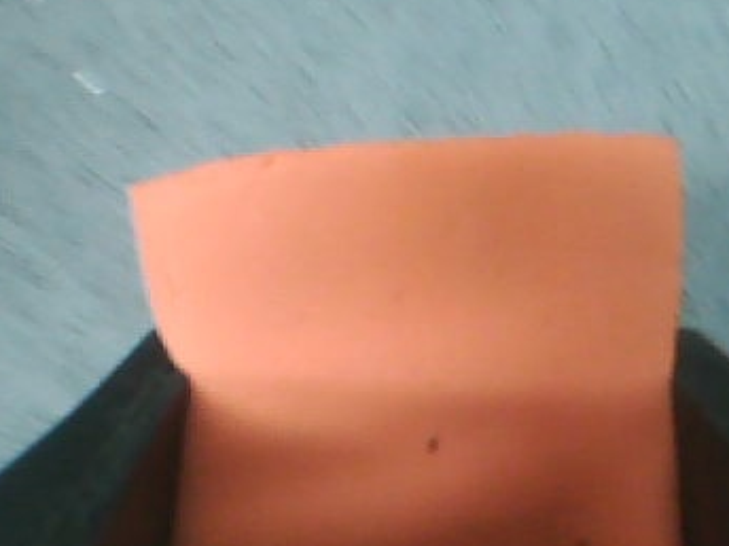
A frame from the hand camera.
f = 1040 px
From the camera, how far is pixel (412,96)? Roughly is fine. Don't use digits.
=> twenty-six centimetres
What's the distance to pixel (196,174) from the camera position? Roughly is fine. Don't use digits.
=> eleven centimetres
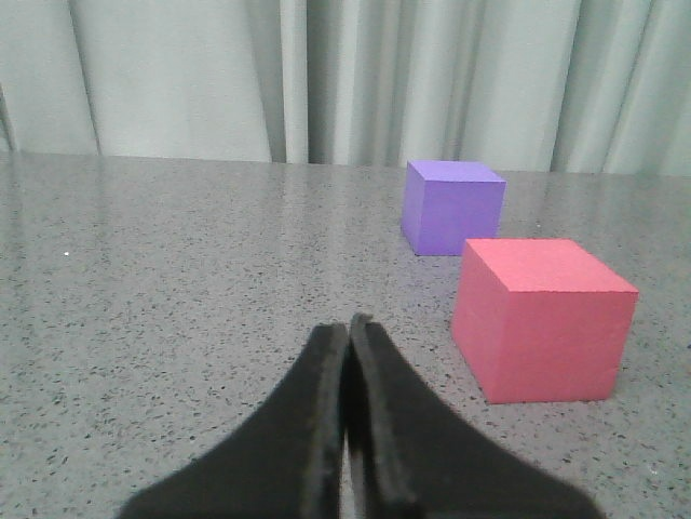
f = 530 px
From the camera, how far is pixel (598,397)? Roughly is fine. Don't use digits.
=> twenty-five centimetres
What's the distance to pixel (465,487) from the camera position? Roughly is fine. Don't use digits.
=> six centimetres
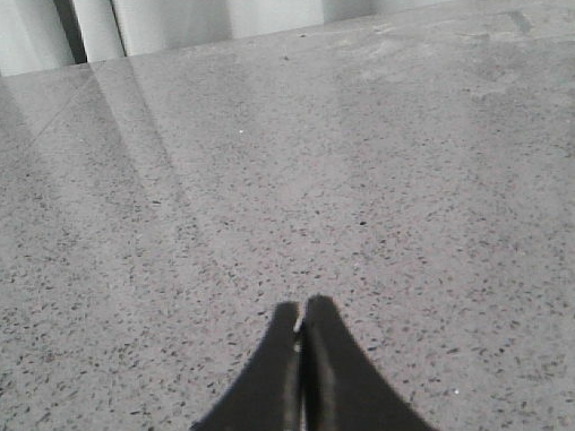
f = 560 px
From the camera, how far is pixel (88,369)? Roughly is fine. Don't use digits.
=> twenty-two centimetres
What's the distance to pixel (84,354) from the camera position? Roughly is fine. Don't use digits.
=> twenty-three centimetres
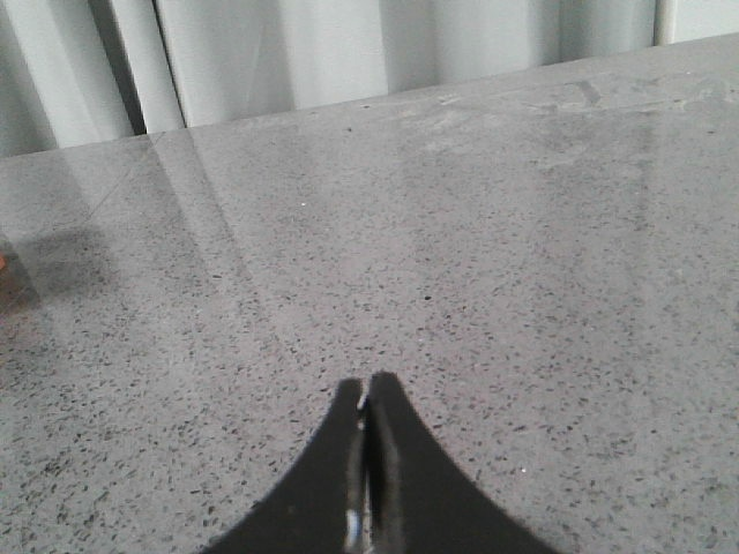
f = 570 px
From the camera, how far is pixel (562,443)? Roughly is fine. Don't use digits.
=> nineteen centimetres
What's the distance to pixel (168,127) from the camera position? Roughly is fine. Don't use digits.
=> sixty-four centimetres
